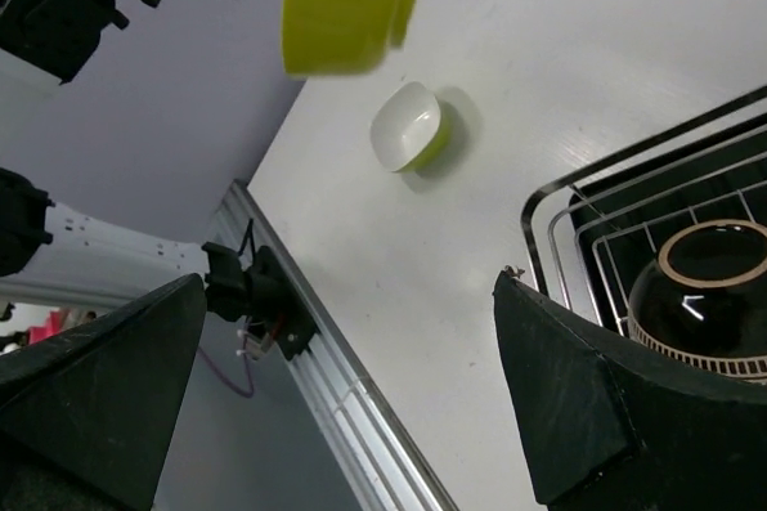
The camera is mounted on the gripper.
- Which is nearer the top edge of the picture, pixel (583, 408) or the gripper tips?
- the gripper tips
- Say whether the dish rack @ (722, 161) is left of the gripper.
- no
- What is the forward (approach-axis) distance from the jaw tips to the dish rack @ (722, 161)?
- 18.4cm
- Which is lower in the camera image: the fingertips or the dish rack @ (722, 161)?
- the fingertips
